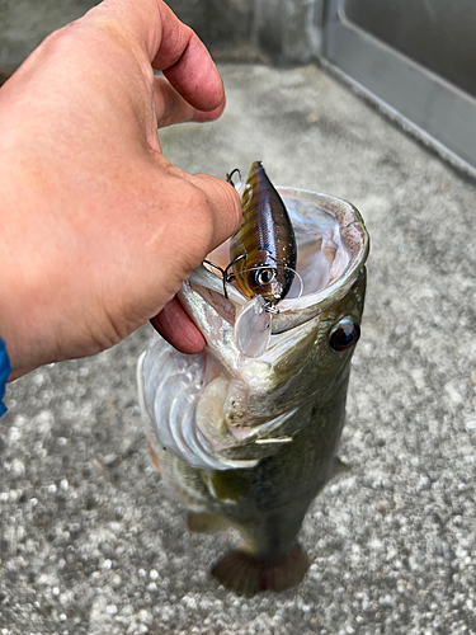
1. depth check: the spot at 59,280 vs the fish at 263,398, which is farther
the fish at 263,398
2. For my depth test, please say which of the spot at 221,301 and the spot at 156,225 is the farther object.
the spot at 221,301
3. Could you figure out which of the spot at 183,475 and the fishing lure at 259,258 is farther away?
the spot at 183,475
